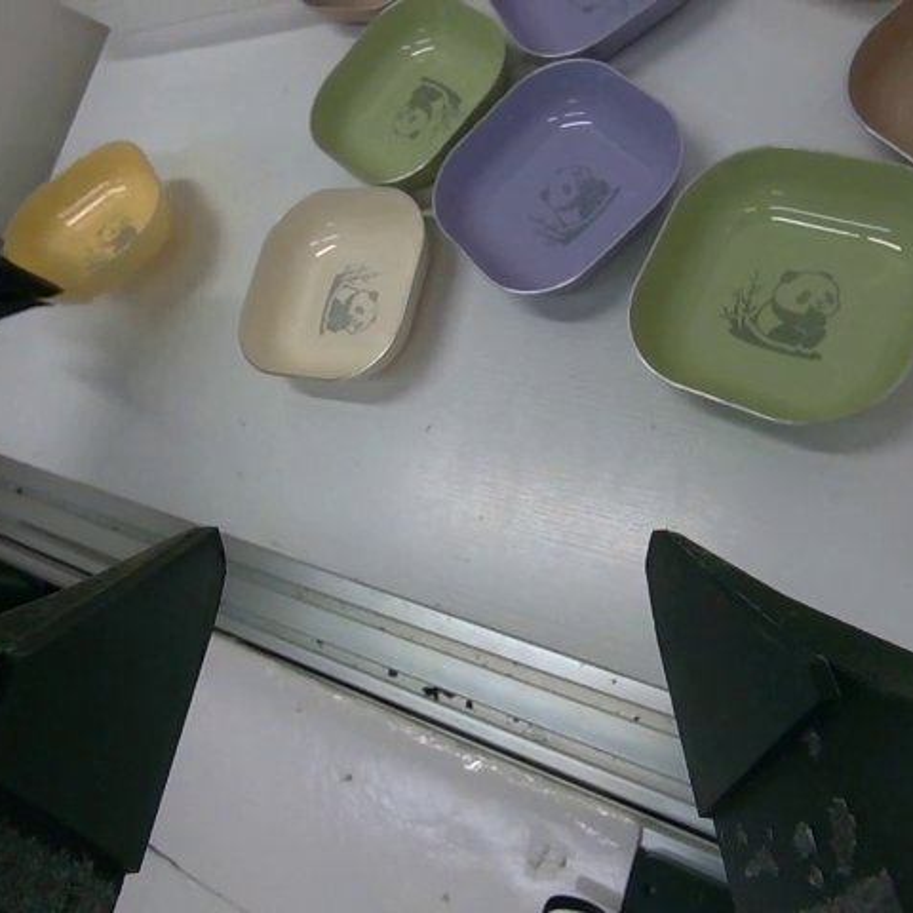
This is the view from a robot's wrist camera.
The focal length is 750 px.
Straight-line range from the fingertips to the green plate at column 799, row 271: 34 cm.
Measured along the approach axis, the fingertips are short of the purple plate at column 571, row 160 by 38 cm.
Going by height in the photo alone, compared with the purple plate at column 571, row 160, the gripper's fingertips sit lower.
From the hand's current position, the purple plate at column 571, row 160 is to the right.
